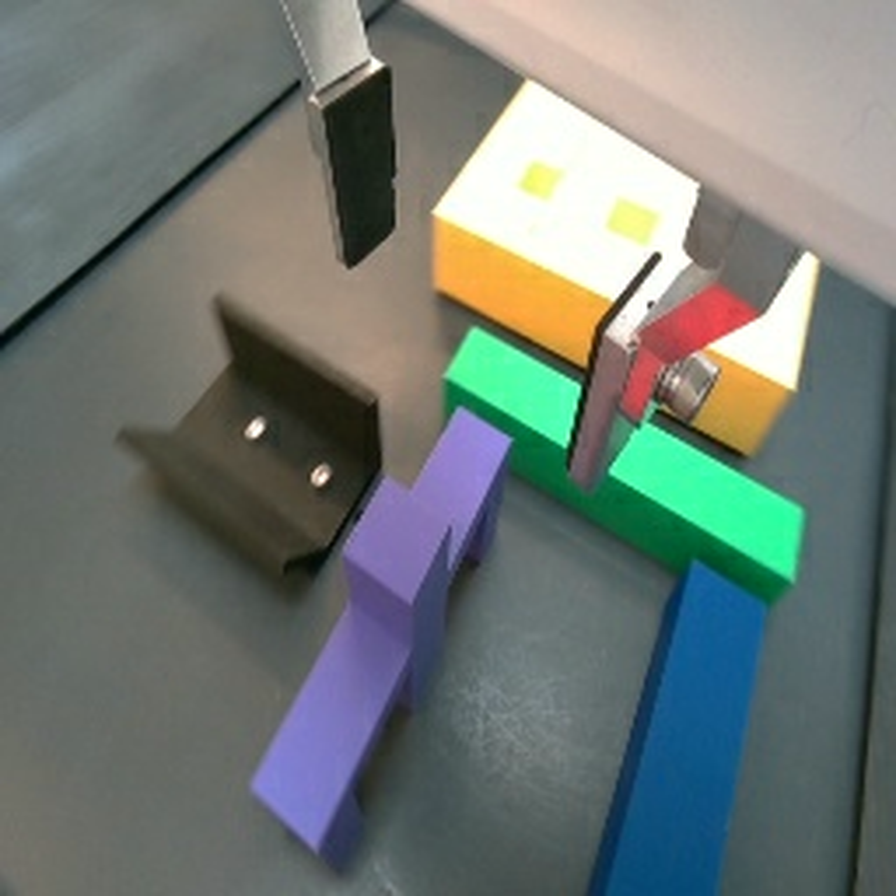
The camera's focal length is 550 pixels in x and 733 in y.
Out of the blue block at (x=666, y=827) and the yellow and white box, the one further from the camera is the yellow and white box.
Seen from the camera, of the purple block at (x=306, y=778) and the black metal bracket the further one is the black metal bracket.
